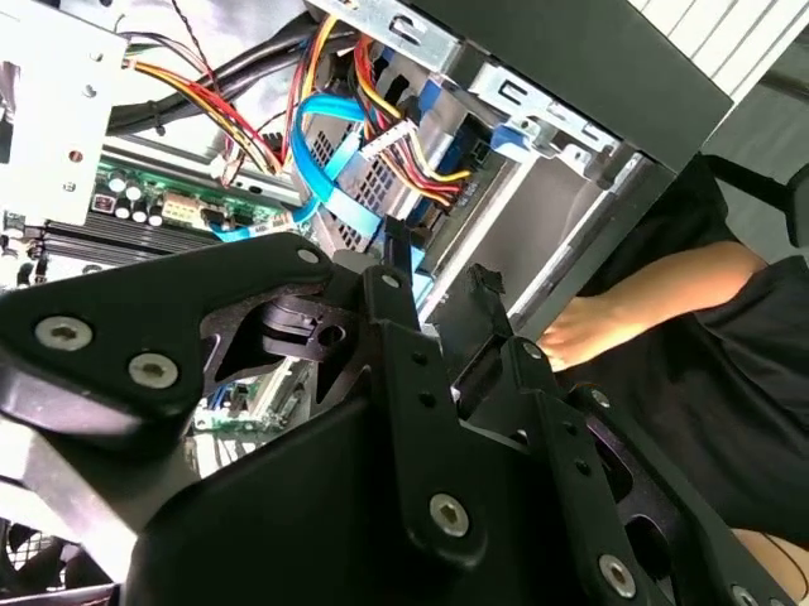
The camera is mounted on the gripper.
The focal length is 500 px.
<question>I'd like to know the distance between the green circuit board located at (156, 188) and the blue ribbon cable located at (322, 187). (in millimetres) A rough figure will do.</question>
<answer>195 mm</answer>
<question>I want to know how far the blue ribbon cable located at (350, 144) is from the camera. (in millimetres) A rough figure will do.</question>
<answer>262 mm</answer>
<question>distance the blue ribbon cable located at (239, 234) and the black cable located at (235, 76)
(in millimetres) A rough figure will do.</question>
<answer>91 mm</answer>
